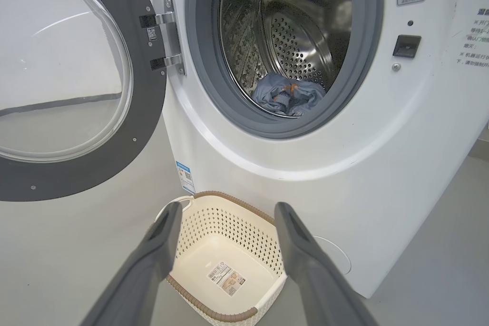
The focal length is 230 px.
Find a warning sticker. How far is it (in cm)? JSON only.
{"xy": [228, 279], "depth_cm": 50.2}
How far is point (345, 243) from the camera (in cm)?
39.3
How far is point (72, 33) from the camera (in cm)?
34.1
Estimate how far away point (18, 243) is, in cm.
65.4
